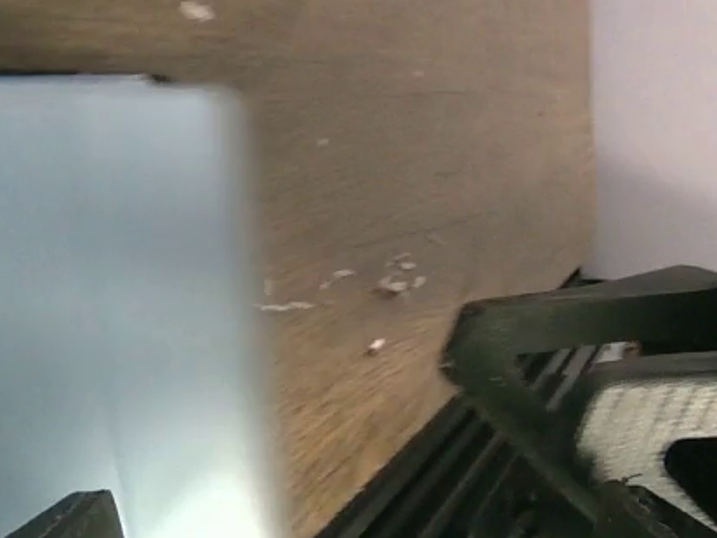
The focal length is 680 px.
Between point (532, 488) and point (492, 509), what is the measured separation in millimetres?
51

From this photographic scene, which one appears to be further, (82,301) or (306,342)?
(306,342)

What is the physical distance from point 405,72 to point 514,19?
0.150 metres

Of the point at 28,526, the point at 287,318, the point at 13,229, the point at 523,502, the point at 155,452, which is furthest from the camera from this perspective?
the point at 523,502

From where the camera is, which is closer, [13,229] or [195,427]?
[13,229]

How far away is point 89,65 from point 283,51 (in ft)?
0.229

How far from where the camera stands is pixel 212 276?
0.503ft

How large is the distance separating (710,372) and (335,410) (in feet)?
0.471

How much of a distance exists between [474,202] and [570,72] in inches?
8.67

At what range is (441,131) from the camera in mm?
296

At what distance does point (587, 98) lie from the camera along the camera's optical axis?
1.815 ft

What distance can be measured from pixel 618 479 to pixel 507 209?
0.293m

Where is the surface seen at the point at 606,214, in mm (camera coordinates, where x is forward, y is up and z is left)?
(633, 51, -231)

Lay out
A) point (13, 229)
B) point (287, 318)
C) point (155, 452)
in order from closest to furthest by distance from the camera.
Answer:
1. point (13, 229)
2. point (155, 452)
3. point (287, 318)

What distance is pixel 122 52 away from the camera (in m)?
0.145

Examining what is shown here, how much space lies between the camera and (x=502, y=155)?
1.211ft

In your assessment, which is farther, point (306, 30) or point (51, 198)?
point (306, 30)

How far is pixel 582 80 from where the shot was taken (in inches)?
20.94

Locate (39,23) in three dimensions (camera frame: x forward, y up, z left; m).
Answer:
(0.127, 0.046, 0.060)

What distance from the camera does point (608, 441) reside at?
0.309 feet

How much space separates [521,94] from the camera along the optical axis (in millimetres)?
395

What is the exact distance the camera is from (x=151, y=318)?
13.7 cm

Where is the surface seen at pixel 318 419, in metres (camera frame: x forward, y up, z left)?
(0.215, -0.048, 0.013)
